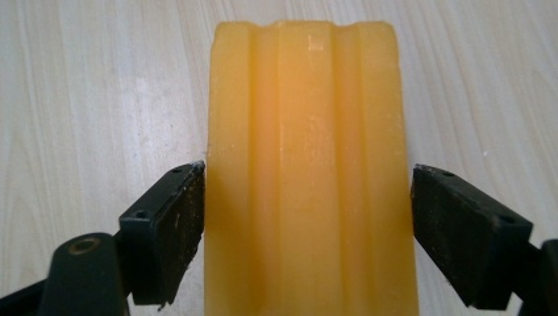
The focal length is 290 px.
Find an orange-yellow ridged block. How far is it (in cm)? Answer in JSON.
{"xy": [308, 227], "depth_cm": 10.1}
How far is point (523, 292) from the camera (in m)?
0.06
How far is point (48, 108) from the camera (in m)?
0.19
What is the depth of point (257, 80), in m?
0.11
